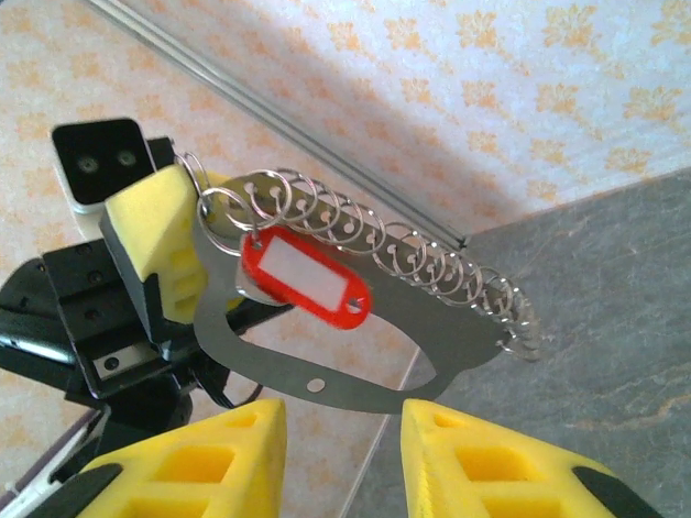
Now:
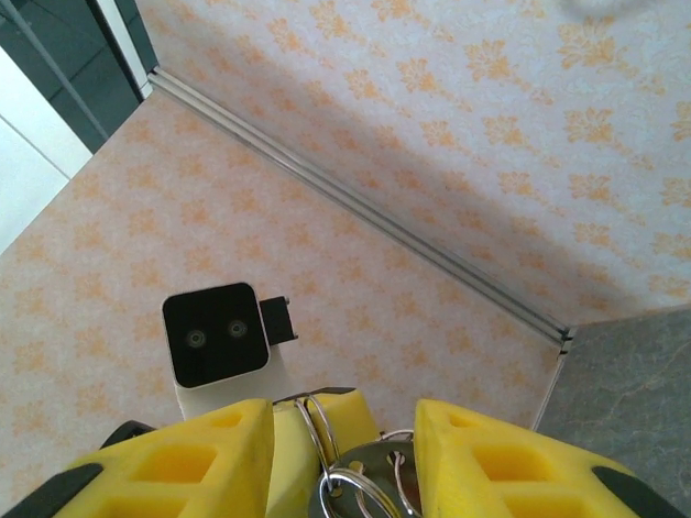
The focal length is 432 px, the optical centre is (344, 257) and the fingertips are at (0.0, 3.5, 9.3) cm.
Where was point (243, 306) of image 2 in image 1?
[131, 144]
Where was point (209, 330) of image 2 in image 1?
[101, 159]
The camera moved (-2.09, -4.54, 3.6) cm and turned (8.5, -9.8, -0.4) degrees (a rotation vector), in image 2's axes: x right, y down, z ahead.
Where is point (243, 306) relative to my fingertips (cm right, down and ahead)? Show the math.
In image 1: (131, 144)
Lens distortion: small
With the camera's turn undone = (131, 144) rotated by (-8.5, 9.8, 0.4) degrees = (221, 214)
Shift in y = 214 - 306 = -92 px
Pixels from centre = 214 - 257 = -43 px
Depth = (focal length · move down - pixels from centre · move ahead) / shift = (432 · (-4.54) - (-43) · 3.6) / (-92) = (-1961.28 - (-154.8)) / (-92) = -1806.48 / (-92) = 19.6 cm
Right of the camera = (x - centre x) · depth / focal length = (243 - 344) · 19.6 / 432 = -4.6 cm
Down from the camera = (y - centre y) · depth / focal length = (306 - 257) · 19.6 / 432 = 2.2 cm
Offset = (right, down, depth) - fingertips = (-4.6, 2.2, 19.6) - (0.0, 3.5, 9.3) = (-4.6, -1.3, 10.3) cm
Is that point where the fingertips would close? no
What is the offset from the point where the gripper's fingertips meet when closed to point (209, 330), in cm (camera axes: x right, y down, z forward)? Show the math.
In image 1: (101, 159)
Lens distortion: small
With the camera's turn undone = (101, 159) rotated by (-8.5, 9.8, 0.4) degrees = (195, 228)
Shift in y = 228 - 330 = -102 px
Pixels from centre = 228 - 257 = -29 px
Depth = (focal length · move down - pixels from centre · move ahead) / shift = (432 · (-4.54) - (-29) · 3.6) / (-102) = (-1961.28 - (-104.4)) / (-102) = -1856.88 / (-102) = 18.2 cm
Right of the camera = (x - centre x) · depth / focal length = (209 - 344) · 18.2 / 432 = -5.7 cm
Down from the camera = (y - centre y) · depth / focal length = (330 - 257) · 18.2 / 432 = 3.1 cm
Offset = (right, down, depth) - fingertips = (-5.7, 3.1, 18.2) - (0.0, 3.5, 9.3) = (-5.7, -0.4, 8.9) cm
Is that point where the fingertips would close? no
